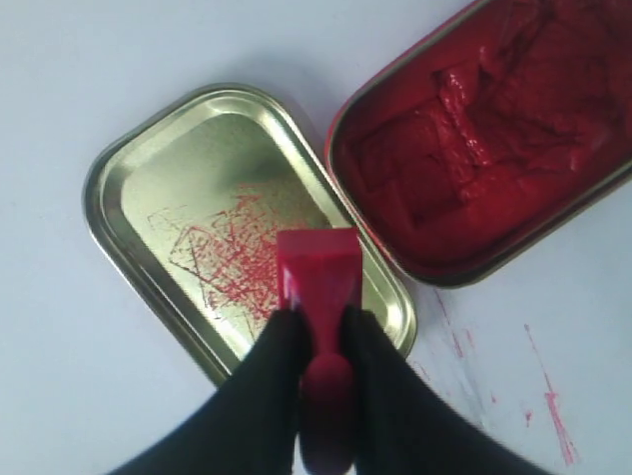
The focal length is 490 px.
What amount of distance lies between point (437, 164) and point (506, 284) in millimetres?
63

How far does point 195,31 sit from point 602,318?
0.203 meters

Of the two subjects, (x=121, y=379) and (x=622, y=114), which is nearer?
(x=622, y=114)

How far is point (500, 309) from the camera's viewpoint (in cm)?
21.1

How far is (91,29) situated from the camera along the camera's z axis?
6.94 inches

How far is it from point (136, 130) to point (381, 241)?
0.098 metres

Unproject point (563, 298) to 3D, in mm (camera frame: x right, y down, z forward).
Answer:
(105, 26, 211)

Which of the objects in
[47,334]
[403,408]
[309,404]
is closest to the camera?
[403,408]

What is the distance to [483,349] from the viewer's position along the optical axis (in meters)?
0.215

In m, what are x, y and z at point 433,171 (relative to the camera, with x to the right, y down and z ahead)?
(0.044, -0.025, 0.184)

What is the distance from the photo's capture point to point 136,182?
18.7 centimetres

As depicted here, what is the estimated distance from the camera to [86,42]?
17.7cm

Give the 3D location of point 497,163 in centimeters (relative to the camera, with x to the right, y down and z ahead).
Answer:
(6.8, -2.8, 18.5)

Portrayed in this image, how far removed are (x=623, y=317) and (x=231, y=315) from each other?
0.167 metres

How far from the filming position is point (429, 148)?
18.2 cm

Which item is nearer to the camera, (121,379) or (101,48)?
(101,48)

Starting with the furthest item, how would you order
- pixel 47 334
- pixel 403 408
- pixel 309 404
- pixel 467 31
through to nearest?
pixel 47 334 > pixel 467 31 > pixel 309 404 > pixel 403 408

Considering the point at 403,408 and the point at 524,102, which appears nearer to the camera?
the point at 403,408

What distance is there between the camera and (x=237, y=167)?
0.187 metres

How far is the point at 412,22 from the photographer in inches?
7.01

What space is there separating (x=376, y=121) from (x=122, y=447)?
17.3 centimetres

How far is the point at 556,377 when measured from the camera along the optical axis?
220mm

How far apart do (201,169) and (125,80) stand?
0.138 feet
